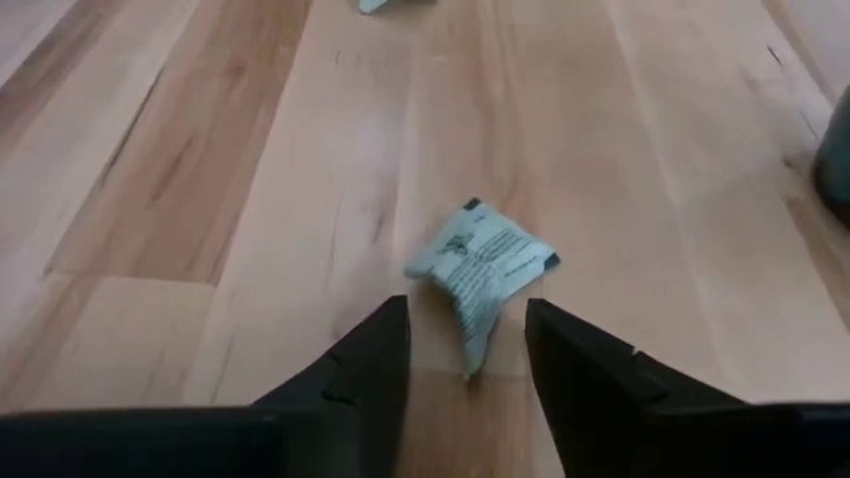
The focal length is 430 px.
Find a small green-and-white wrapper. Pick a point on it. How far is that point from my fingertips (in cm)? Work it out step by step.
Where the fingertips would meet: pixel (475, 314), depth ≈ 10.9 cm
Small green-and-white wrapper: pixel (482, 259), depth ≈ 11.6 cm
Ahead = object depth - fingertip depth = 11.6 - 10.9 = 0.7 cm
Right of the fingertips ≈ 0.3 cm
Down from the fingertips ≈ -1.3 cm
Total distance = √(ahead² + right² + down²) = √(0.7² + 0.3² + (-1.3)²) = 1.5 cm
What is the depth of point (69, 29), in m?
0.158
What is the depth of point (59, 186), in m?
0.123
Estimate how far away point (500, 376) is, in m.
0.108
